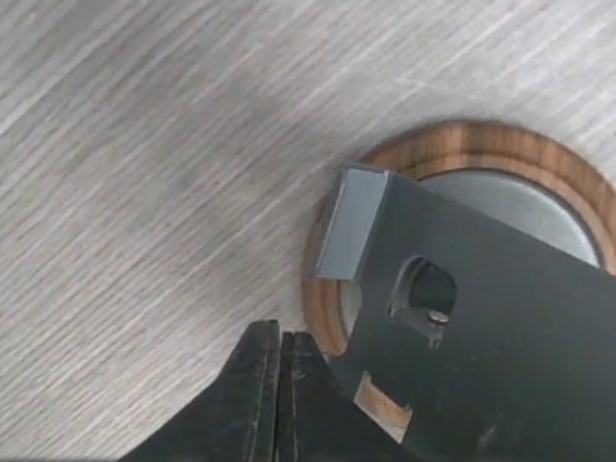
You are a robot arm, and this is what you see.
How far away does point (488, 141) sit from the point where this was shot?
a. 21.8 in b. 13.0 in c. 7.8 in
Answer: c
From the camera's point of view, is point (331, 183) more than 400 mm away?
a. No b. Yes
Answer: a
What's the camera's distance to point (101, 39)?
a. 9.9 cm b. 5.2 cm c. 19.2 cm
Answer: c
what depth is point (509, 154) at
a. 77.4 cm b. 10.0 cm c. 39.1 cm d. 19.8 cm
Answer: d
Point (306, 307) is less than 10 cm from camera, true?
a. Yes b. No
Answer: b
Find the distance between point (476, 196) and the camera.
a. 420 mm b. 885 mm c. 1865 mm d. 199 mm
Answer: d
